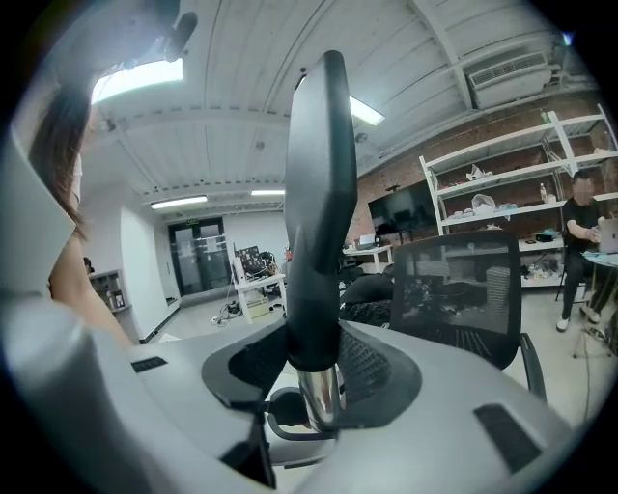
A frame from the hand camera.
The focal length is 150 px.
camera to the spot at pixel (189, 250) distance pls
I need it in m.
4.31
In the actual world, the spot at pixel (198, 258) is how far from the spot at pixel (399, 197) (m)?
6.14
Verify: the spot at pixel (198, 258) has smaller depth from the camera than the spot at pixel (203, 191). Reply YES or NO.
NO
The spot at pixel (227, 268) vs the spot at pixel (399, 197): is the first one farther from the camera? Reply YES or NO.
YES
